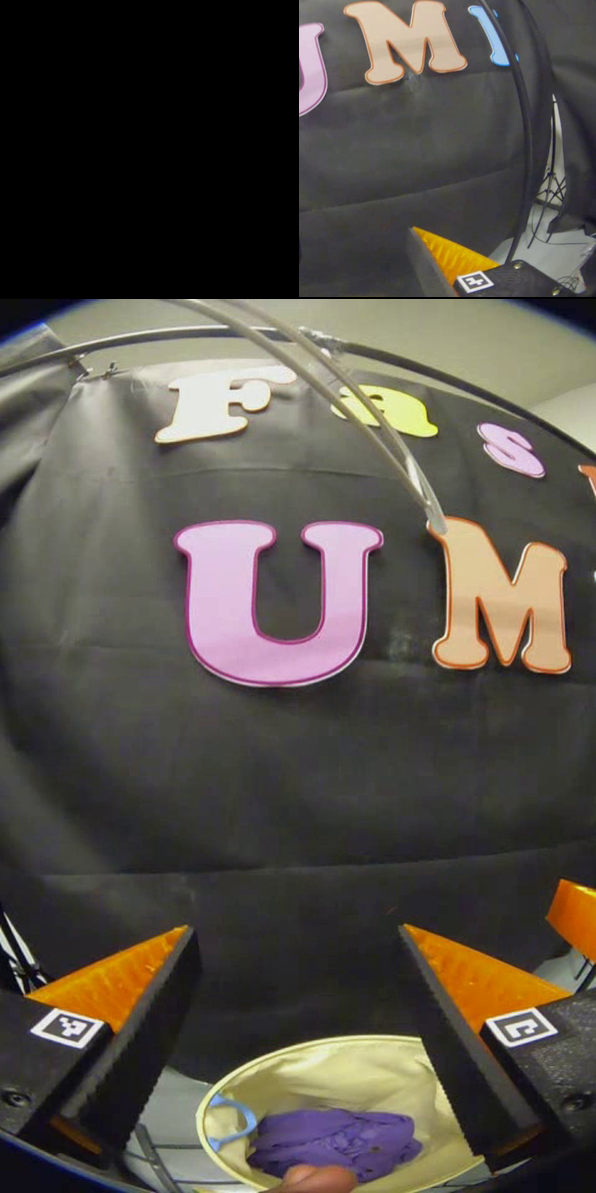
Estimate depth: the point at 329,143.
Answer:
about 44 centimeters
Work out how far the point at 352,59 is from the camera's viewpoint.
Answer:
about 45 centimeters
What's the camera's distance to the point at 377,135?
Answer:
about 50 centimeters
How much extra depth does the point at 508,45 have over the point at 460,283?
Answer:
about 23 centimeters
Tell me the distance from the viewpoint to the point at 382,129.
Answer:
about 50 centimeters
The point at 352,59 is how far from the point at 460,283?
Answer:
about 55 centimeters
